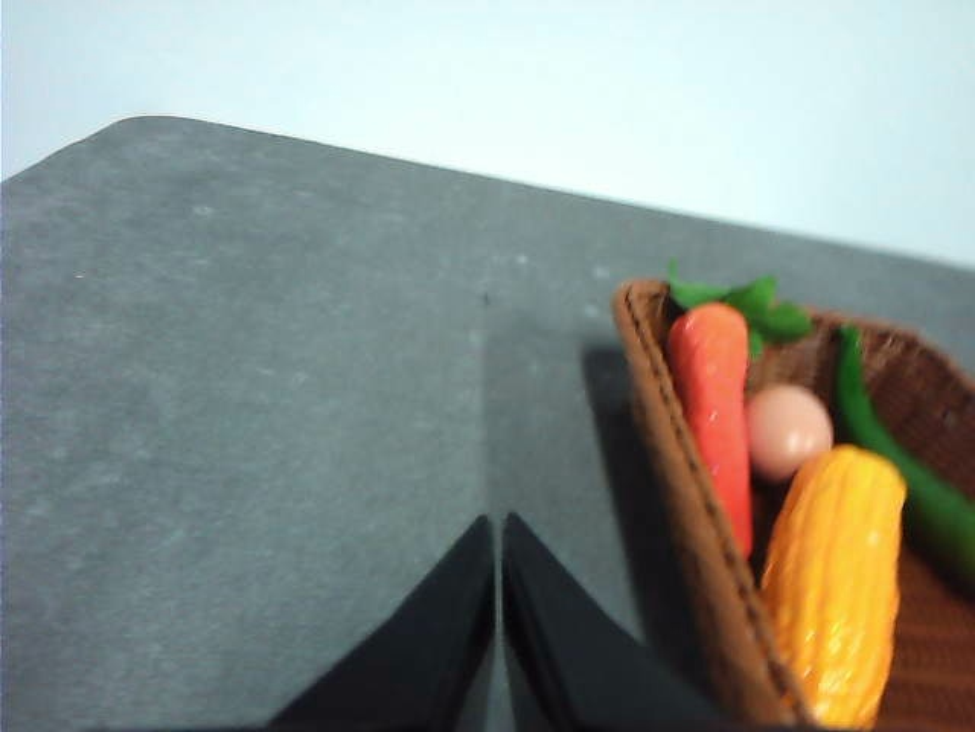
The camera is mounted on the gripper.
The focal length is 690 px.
On which side should I place a label so it sits over the green pod near (933, 505), right or left? Return JSON. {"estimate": "right"}
If this photo were flipped left-to-right, on which side would the red-orange carrot near (715, 403) appear, right or left? Return JSON. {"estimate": "left"}
Suppose the robot picks up the red-orange carrot near (715, 403), then the green pod near (933, 505). Which way does its hand move between the picks, right or left? Return JSON. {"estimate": "right"}
